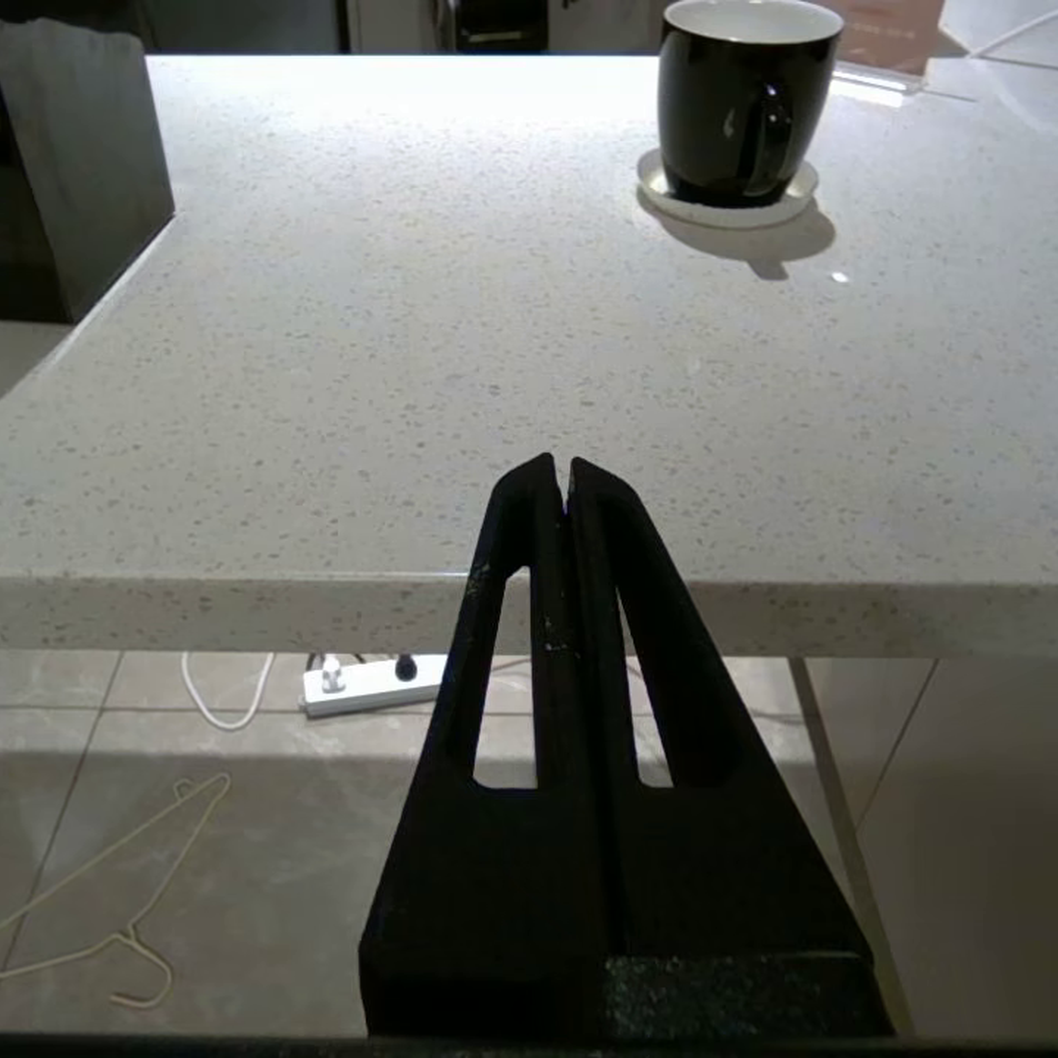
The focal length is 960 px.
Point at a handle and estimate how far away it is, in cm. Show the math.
Location: (769, 134)
Opposite edges: (765, 194), (775, 85)
Size in pixels = sqrt((775 - 765)^2 + (194 - 85)^2) = 109 px
Real size ≈ 5.6 cm
Distance = focal length * real size / size in pixels = 960 * 5.6 / 109 = 49.3 cm
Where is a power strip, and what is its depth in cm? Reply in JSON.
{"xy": [371, 688], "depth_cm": 134.5}
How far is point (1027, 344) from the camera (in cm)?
44.2
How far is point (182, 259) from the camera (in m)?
0.507
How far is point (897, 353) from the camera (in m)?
0.437
